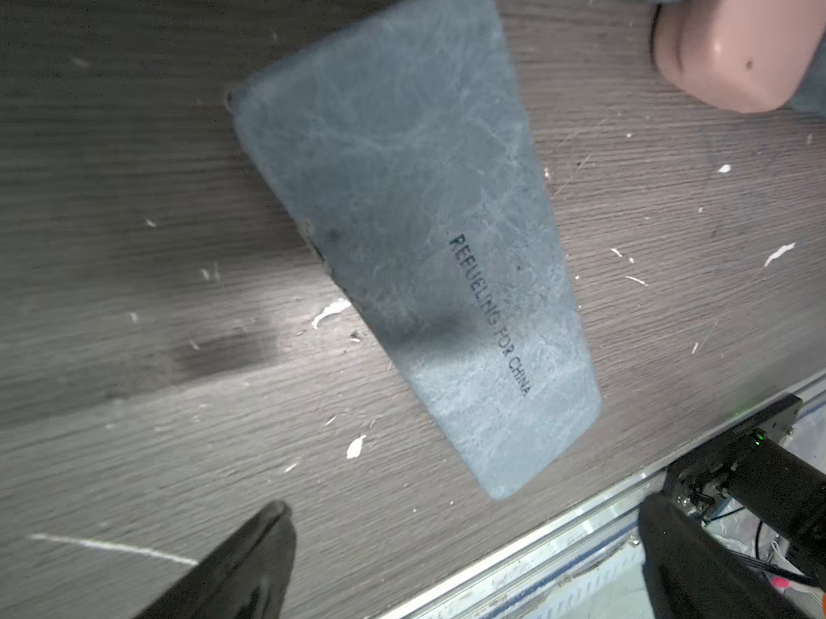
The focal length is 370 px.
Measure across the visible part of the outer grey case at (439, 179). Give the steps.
True span ≈ 14.6 cm
Endpoints: (338, 33), (599, 410)
Apparent span = √((599 - 338)² + (410 - 33)²) = 459 px
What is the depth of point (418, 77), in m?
0.081
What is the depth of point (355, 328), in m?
0.134
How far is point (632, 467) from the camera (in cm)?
28.0
